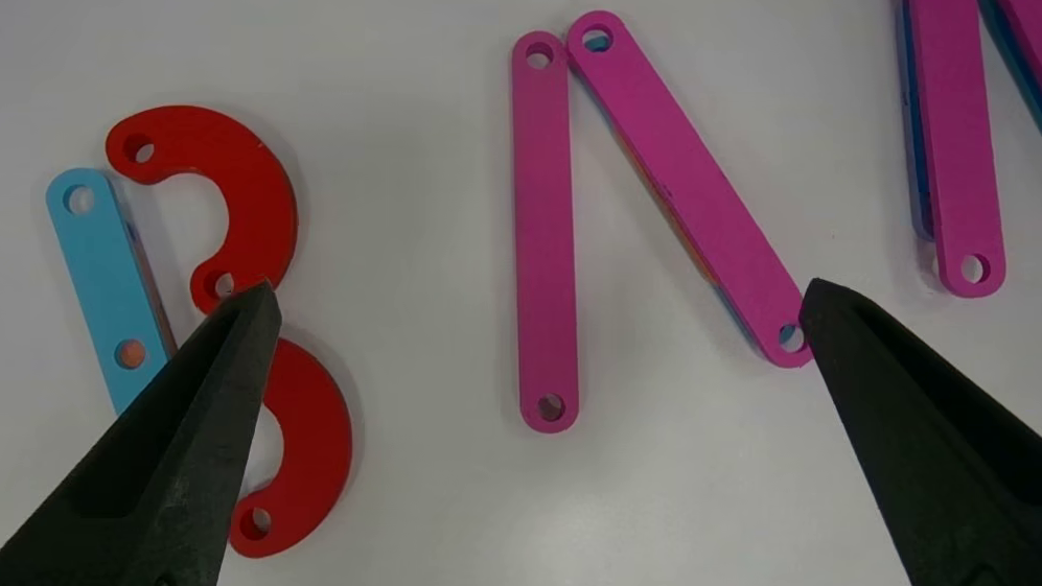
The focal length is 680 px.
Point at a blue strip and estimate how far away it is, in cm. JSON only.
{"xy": [103, 283], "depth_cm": 20.3}
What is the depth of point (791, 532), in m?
0.214
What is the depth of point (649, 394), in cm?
21.6
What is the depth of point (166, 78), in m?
0.219
